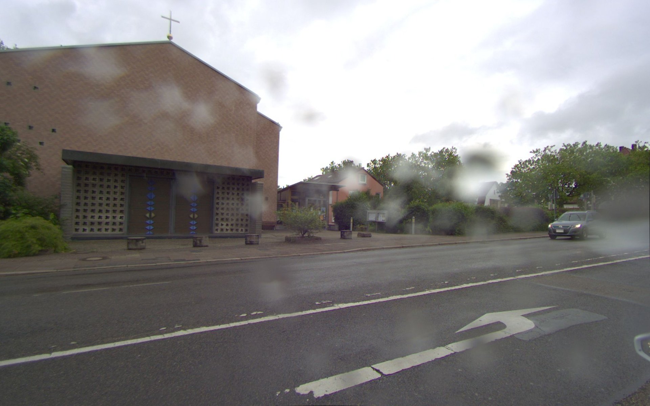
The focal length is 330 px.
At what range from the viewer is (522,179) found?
50.4 meters

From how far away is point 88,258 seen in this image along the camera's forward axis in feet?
32.1

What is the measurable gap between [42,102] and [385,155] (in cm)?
6647

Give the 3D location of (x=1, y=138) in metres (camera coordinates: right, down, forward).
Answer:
(-12.83, -2.54, 13.13)

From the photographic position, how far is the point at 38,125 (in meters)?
18.2

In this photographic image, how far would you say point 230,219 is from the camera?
20.3 m

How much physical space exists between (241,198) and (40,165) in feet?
35.2

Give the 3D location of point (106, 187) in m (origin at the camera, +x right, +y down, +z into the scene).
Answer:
(-11.20, -0.86, 16.87)

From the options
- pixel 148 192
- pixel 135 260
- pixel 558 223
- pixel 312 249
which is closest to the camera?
pixel 135 260

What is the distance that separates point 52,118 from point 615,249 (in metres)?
27.2

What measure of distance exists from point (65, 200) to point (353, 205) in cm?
2018

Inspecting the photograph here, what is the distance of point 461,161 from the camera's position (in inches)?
2576

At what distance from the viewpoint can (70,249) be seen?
1118 centimetres

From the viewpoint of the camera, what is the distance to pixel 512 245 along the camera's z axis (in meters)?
13.9

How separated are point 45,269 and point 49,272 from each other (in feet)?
1.61

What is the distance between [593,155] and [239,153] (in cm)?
4943

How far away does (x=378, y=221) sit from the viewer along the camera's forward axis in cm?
2704

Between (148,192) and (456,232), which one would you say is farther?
(456,232)

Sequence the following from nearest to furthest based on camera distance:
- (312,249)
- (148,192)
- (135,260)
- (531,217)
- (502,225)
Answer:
(135,260) → (312,249) → (148,192) → (502,225) → (531,217)

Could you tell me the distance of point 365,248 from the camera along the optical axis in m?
13.6

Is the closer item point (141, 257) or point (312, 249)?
point (141, 257)

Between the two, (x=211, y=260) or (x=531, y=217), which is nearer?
(x=211, y=260)

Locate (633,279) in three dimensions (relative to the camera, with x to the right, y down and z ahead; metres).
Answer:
(6.36, 1.48, 6.93)
